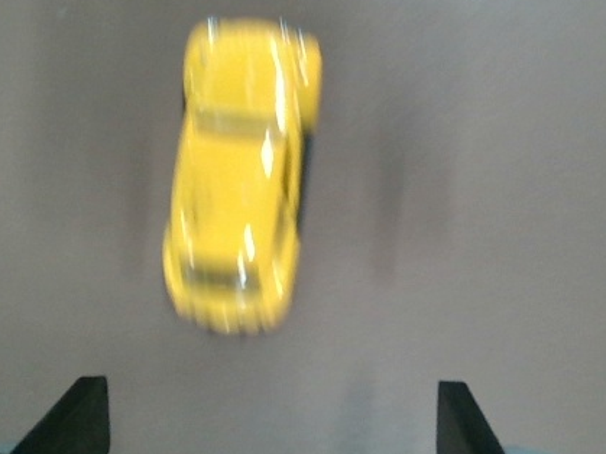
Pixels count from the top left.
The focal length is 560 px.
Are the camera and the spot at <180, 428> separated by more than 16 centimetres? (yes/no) yes
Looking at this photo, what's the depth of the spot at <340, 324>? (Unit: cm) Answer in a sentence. The range from the camera to the spot at <340, 324> is 21.3 centimetres.
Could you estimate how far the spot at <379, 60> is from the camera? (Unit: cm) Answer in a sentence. The estimated depth of the spot at <379, 60> from the camera is 20.3 centimetres.
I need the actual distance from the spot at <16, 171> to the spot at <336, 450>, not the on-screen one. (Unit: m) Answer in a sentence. The straight-line distance between the spot at <16, 171> and the spot at <336, 450> is 0.161 metres.
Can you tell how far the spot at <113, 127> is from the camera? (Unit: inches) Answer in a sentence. From where the picture was taken, the spot at <113, 127> is about 8.2 inches away.
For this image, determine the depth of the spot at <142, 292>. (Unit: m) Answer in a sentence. The z-distance from the camera to the spot at <142, 292> is 0.214 metres.
